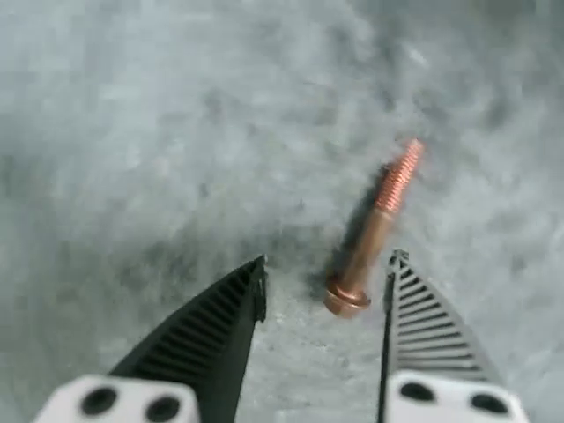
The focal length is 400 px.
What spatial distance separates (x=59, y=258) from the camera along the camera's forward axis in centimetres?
17.6

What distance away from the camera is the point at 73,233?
0.559ft

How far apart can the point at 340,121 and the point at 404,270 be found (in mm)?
57

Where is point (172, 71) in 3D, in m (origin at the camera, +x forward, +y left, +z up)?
(0.139, 0.038, 0.049)

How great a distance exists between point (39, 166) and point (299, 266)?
11.2 cm

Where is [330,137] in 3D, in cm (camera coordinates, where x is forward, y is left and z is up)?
(14.3, -1.8, 2.7)

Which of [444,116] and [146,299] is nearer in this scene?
[444,116]

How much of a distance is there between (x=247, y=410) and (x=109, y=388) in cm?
14.5

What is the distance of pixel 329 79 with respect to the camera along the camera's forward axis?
0.443 feet

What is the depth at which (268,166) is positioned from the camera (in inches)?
5.89

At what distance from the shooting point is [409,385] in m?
0.076

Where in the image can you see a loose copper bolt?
[370,233]

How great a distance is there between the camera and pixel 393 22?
126mm

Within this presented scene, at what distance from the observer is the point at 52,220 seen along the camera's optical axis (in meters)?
0.169

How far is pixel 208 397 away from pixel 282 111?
96 millimetres

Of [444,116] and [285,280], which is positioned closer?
[444,116]

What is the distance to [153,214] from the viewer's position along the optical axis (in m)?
0.163

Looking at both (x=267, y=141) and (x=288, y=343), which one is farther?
(x=288, y=343)
